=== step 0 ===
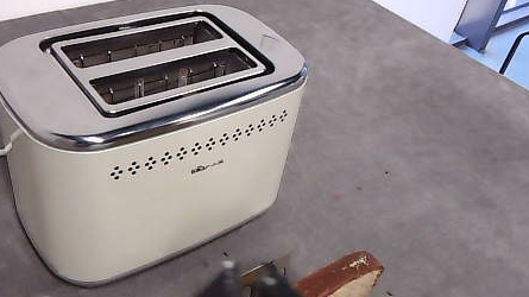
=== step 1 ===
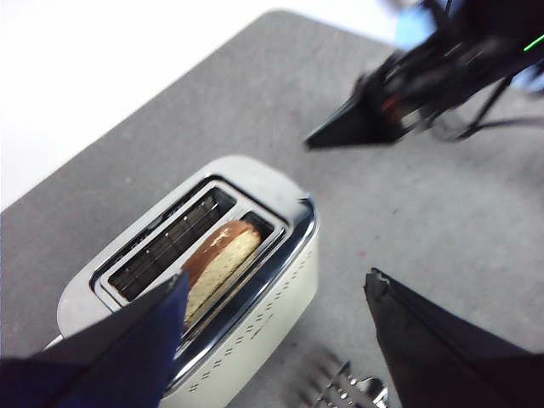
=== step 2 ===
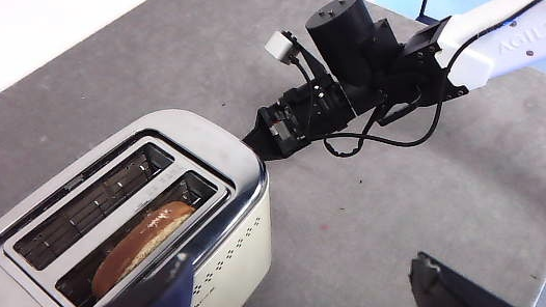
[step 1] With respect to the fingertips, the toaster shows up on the left side of the frame.
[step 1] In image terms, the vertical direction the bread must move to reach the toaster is down.
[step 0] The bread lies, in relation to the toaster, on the right side of it in the image.
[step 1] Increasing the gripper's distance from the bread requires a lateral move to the right.
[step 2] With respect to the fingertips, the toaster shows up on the left side of the frame.
